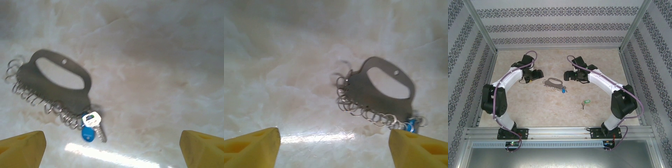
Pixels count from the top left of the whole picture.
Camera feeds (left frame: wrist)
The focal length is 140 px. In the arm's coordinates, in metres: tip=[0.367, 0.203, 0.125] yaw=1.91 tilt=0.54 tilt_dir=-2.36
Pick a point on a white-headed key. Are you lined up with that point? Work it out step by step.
White-headed key: at (92, 120)
Going straight down, the gripper lands at: (131, 111)
Gap right in the picture ≈ -0.059 m
Gap up in the picture ≈ -0.014 m
Picture right, in the arm's axes = (cos(yaw), sin(yaw)) = (cos(1.91), sin(1.91)) = (-0.333, 0.943)
Picture up, in the arm's axes = (-sin(yaw), cos(yaw)) = (-0.943, -0.333)
Move = gap right × picture right + gap up × picture up = -0.059 × (-0.333, 0.943) + (-0.014) × (-0.943, -0.333) = (0.033, -0.051) m
Target = tip + move = (0.367, 0.203) + (0.033, -0.051) = (0.400, 0.152) m
Distance to move = √(0.033² + (-0.051)²) = 0.061 m
Lined up (within 0.02 m)? 0.061 ≥ 0.02, so no
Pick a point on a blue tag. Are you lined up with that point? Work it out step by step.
Blue tag: at (87, 134)
Going straight down, the gripper lands at: (131, 111)
Gap right in the picture ≈ -0.067 m
Gap up in the picture ≈ -0.038 m
Picture right, in the arm's axes = (cos(yaw), sin(yaw)) = (cos(1.91), sin(1.91)) = (-0.333, 0.943)
Picture up, in the arm's axes = (-sin(yaw), cos(yaw)) = (-0.943, -0.333)
Move = gap right × picture right + gap up × picture up = -0.067 × (-0.333, 0.943) + (-0.038) × (-0.943, -0.333) = (0.058, -0.051) m
Target = tip + move = (0.367, 0.203) + (0.058, -0.051) = (0.425, 0.152) m
Distance to move = √(0.058² + (-0.051)²) = 0.077 m
Lined up (within 0.02 m)? 0.077 ≥ 0.02, so no
